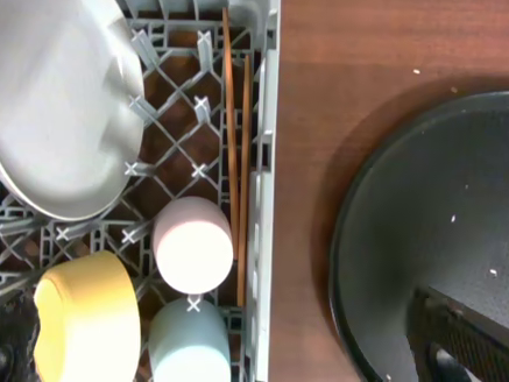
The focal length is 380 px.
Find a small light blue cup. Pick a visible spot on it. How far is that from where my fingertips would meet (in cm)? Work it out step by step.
Where the fingertips would meet: pixel (220, 307), depth ≈ 9.5 cm
Small light blue cup: pixel (190, 341), depth ≈ 28.9 cm
Forward = object depth - fingertip depth = 28.9 - 9.5 = 19.4 cm
Right of the fingertips ≈ -2.5 cm
Down from the fingertips ≈ 9.5 cm
Distance = sqrt(forward^2 + right^2 + down^2) = sqrt(19.4^2 + (-2.5)^2 + 9.5^2) = 21.7 cm
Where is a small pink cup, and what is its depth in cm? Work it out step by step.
Location: (192, 242)
Opposite edges: (153, 253), (230, 239)
Span in pixels = sqrt((230 - 153)^2 + (253 - 239)^2) = 78 px
True span ≈ 5.8 cm
Depth = focal length * true span / span in pixels = 380 * 5.8 / 78 = 28.3 cm
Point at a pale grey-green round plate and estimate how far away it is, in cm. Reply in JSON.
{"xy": [50, 91], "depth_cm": 27.6}
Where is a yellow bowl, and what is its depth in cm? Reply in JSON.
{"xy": [90, 324], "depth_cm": 27.1}
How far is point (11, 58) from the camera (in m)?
0.239
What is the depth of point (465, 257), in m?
0.383
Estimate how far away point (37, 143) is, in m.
0.263
